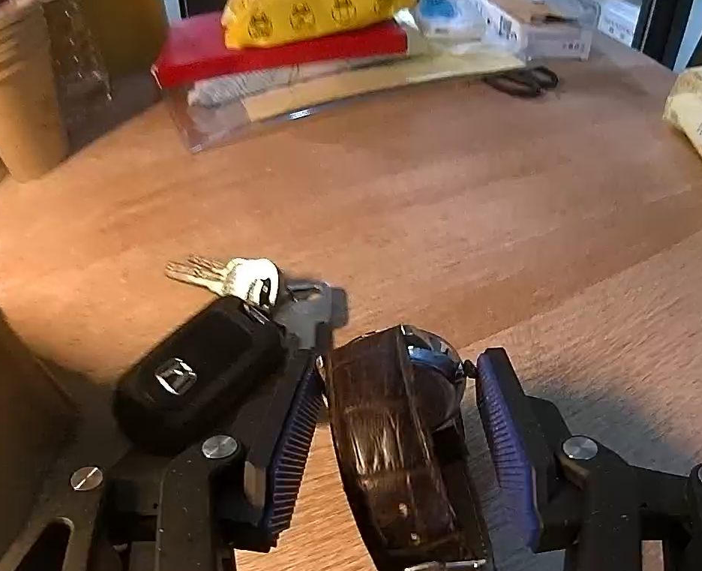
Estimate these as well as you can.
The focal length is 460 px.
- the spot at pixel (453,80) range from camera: 297 mm.
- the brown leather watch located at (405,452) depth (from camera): 91 mm.
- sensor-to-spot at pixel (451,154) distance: 245 mm.
